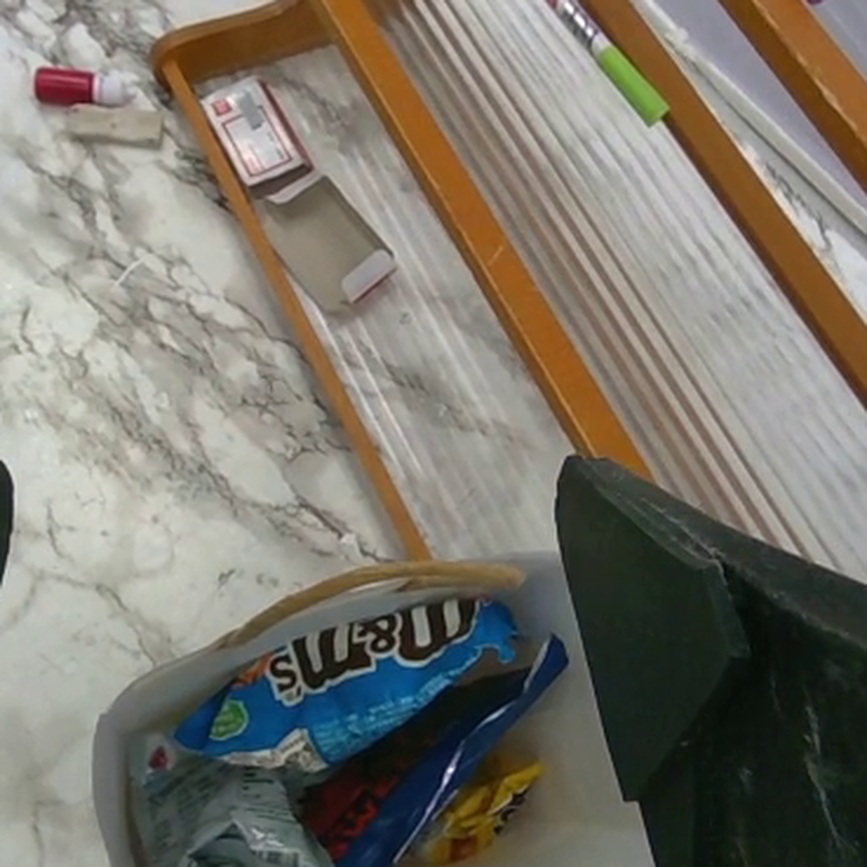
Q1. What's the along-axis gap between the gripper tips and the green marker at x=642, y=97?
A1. ~27.0 cm

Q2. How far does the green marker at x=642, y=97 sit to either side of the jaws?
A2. 15.2 cm right

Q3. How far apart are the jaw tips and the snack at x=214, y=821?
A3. ~21.0 cm

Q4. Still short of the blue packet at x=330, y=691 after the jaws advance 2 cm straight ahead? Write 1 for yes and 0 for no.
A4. 1

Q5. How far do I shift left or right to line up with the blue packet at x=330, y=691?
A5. 0.9 cm right

